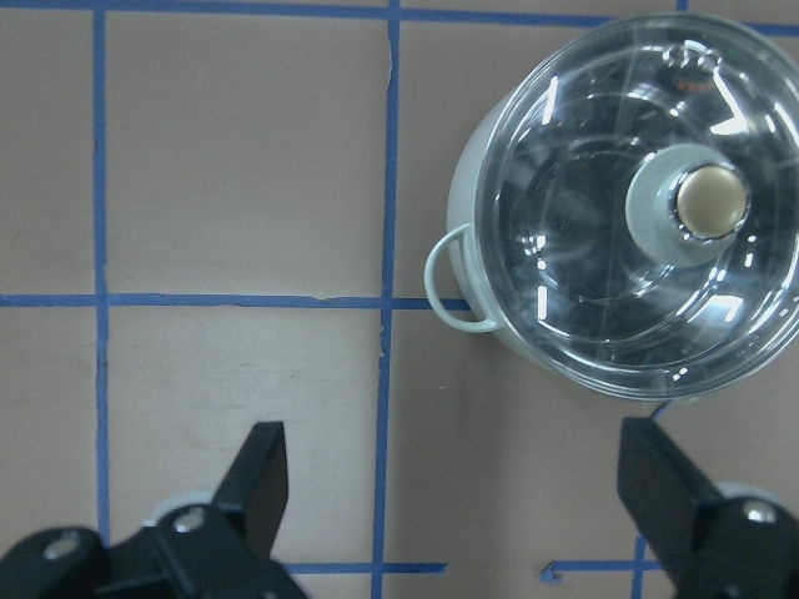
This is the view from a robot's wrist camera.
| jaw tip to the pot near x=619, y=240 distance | 0.33 m |
